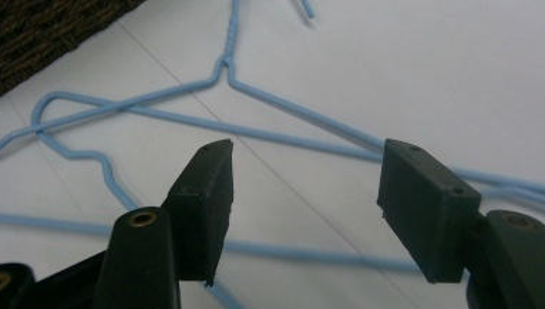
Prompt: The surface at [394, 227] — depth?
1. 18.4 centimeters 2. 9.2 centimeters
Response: 2. 9.2 centimeters

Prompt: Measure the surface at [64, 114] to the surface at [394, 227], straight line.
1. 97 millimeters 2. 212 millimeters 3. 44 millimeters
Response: 2. 212 millimeters

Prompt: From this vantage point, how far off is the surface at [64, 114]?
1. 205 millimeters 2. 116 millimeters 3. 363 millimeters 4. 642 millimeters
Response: 1. 205 millimeters

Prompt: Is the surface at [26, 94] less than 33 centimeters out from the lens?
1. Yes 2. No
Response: 1. Yes

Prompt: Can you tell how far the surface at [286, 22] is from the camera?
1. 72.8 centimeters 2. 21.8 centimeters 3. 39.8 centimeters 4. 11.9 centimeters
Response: 2. 21.8 centimeters

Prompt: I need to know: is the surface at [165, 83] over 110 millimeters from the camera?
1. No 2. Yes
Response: 2. Yes

